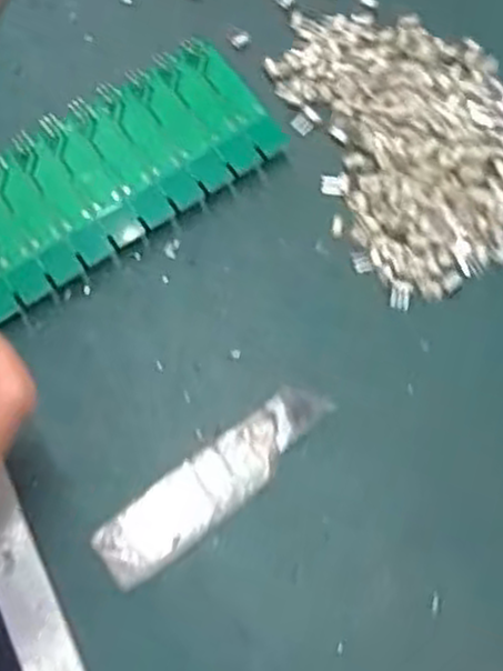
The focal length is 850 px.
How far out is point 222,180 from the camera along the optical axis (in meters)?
0.34

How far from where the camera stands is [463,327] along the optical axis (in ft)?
1.14

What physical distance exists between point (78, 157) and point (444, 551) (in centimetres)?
20.6

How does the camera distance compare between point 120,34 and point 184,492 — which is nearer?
point 184,492

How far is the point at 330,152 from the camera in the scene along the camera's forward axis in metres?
0.36

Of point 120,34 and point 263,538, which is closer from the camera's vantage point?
point 263,538

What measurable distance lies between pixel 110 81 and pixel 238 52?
0.187ft

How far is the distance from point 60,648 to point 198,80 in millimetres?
225

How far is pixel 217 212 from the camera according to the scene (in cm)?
34.6

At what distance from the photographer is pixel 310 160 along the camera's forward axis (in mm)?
355

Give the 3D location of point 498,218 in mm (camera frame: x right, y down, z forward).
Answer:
(99, -48, 348)

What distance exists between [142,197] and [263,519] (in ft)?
0.43

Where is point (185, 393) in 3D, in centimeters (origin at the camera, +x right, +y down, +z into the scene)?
(-2.6, 2.2, 33.2)

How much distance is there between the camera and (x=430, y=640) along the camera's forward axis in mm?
322

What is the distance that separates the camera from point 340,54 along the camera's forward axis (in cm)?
35.8

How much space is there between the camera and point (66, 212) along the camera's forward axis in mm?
331

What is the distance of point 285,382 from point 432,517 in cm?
7.3

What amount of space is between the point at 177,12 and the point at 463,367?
0.19 meters

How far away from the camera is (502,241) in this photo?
1.146 ft

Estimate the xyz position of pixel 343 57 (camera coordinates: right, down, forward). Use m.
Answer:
(0.040, -0.119, 0.358)
